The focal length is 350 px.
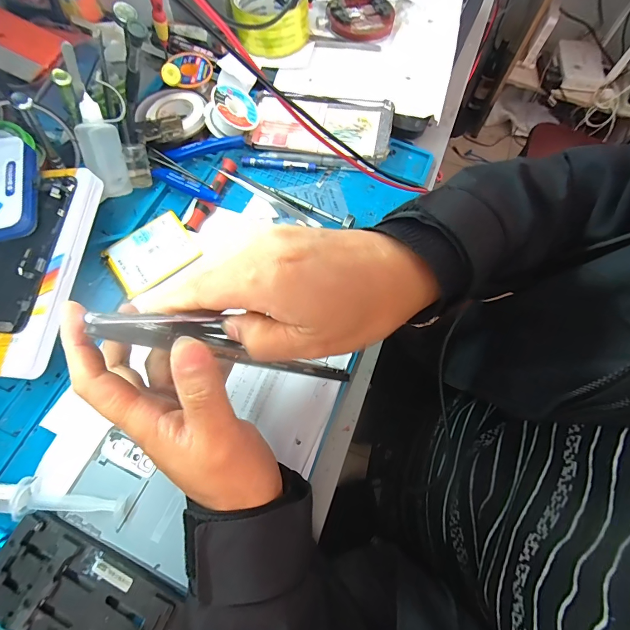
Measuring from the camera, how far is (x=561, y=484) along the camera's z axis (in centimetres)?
22.5

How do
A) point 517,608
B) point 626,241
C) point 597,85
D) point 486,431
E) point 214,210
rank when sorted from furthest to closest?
point 597,85, point 214,210, point 486,431, point 626,241, point 517,608

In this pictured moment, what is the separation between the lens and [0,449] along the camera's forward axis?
28.1 centimetres

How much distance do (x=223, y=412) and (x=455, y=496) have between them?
24.4 cm

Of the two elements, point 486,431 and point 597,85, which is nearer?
point 486,431

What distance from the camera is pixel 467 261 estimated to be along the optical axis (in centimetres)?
19.7

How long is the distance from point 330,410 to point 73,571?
0.704 feet

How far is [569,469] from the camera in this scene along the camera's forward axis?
0.739 feet

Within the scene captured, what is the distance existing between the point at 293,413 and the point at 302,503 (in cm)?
10.8

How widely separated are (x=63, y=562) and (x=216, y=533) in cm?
14.8

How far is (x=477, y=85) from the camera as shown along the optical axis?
1397 mm

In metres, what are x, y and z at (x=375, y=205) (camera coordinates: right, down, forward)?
(0.068, -0.122, 0.388)

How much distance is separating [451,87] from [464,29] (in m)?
0.112

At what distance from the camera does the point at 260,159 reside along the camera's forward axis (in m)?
0.395

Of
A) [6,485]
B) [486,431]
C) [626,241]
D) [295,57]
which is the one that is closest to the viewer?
[626,241]

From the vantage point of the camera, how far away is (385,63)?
0.440 m

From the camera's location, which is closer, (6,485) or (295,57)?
(6,485)

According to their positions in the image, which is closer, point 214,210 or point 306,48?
point 214,210

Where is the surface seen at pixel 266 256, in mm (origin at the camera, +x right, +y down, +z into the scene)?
(-23, -28, 166)

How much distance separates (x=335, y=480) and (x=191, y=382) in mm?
174

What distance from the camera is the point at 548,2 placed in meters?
1.166

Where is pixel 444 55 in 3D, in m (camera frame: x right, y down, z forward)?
(0.171, -0.342, 0.459)

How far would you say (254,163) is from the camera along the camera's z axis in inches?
15.49
